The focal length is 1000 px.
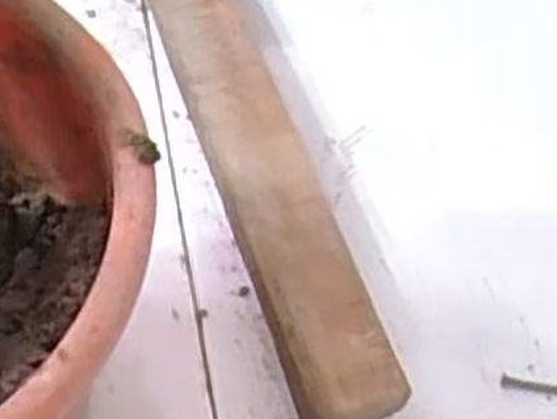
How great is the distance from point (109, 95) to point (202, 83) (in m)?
0.22

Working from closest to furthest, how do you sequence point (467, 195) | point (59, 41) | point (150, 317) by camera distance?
point (59, 41)
point (150, 317)
point (467, 195)

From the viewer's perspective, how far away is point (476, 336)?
556 millimetres

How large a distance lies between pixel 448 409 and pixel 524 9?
312 mm

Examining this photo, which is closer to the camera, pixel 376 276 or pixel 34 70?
pixel 34 70

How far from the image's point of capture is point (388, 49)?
2.230 ft

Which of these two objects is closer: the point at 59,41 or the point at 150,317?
the point at 59,41

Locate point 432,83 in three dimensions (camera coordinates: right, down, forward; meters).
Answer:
(0.101, -0.082, 0.672)

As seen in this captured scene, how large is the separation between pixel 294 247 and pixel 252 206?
35mm

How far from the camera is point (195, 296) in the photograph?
0.56m

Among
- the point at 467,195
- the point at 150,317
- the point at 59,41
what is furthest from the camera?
the point at 467,195

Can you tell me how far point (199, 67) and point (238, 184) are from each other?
3.77 inches

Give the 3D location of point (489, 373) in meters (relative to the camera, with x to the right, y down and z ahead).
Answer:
(0.114, 0.089, 0.542)

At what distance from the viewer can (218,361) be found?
21.58 inches

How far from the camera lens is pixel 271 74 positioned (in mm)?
628

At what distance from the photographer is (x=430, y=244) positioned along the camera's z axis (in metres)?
0.59

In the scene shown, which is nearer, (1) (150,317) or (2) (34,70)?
(2) (34,70)

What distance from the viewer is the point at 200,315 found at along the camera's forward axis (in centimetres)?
56.0

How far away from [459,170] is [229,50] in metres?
0.16

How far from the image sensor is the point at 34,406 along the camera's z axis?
32.5cm

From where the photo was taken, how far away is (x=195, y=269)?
1.885 ft

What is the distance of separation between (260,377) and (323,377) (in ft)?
0.18

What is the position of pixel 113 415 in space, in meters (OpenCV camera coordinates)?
(-0.089, 0.112, 0.530)
